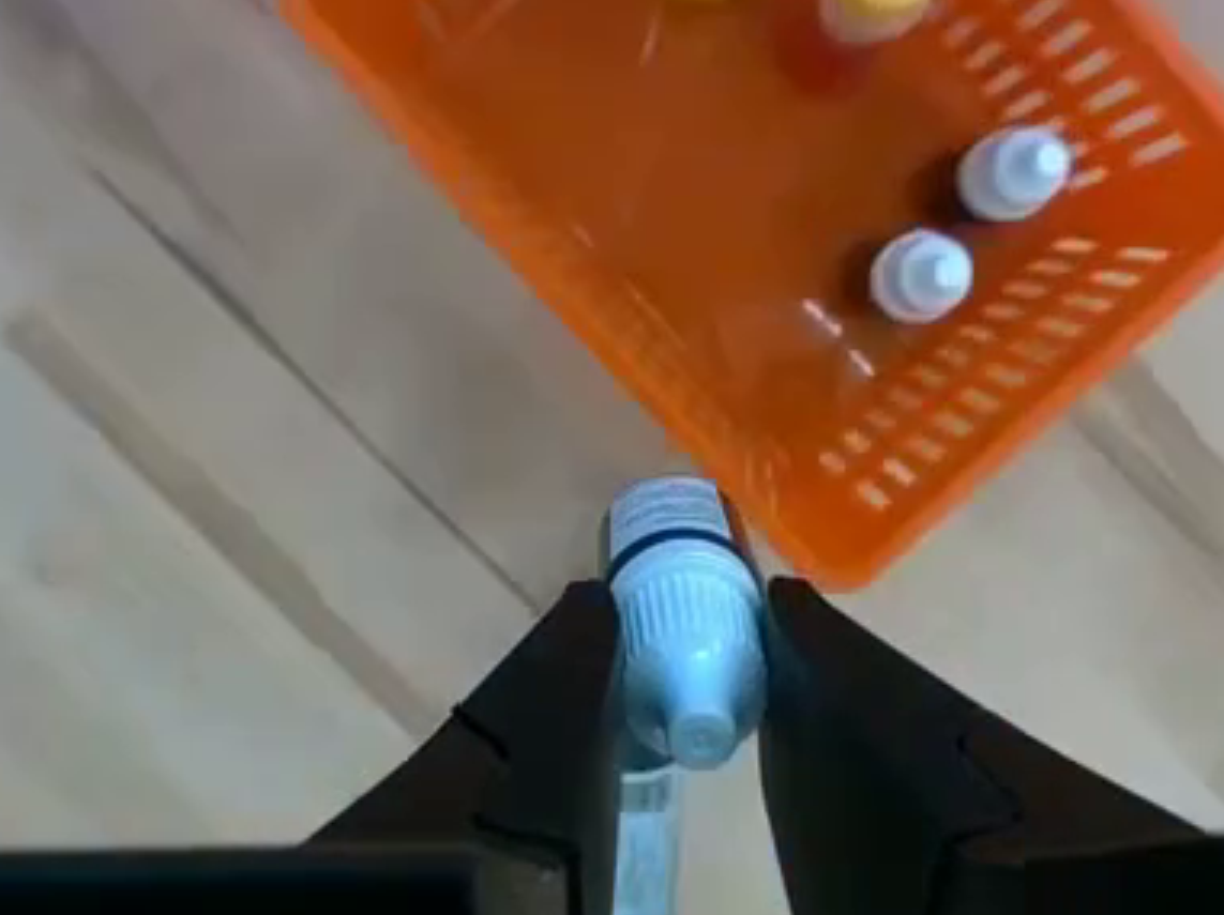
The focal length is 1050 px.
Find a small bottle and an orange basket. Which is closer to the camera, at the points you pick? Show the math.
Small bottle: at (923, 261), depth ≈ 20.1 cm
Orange basket: at (682, 191), depth ≈ 24.1 cm
Compare the depths: 20.1 < 24.1
Closer: small bottle
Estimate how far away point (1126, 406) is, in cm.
24.8
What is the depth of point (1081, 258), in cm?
22.1
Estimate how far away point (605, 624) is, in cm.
9.4
